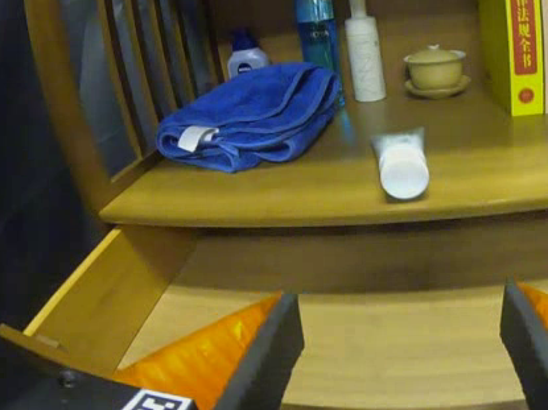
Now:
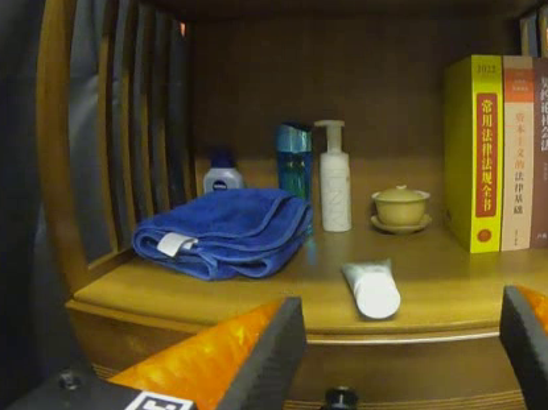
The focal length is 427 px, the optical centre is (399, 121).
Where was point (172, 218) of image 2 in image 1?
[192, 110]
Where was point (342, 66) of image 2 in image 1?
out of view
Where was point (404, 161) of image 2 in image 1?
[435, 19]
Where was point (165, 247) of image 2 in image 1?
[186, 142]
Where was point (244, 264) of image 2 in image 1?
[267, 148]
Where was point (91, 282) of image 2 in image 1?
[117, 196]
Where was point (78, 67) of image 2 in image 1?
out of view
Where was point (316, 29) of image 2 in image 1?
out of view
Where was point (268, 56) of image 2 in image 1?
out of view
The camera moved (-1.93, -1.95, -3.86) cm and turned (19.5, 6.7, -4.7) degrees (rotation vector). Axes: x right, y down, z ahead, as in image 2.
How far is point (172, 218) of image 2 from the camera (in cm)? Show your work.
Match in image 1: (192, 110)
Lens distortion: too large to triangulate
Depth: about 41.8 cm
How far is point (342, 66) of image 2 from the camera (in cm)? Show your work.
Match in image 1: out of view, so can't triangulate
Depth: about 65.3 cm
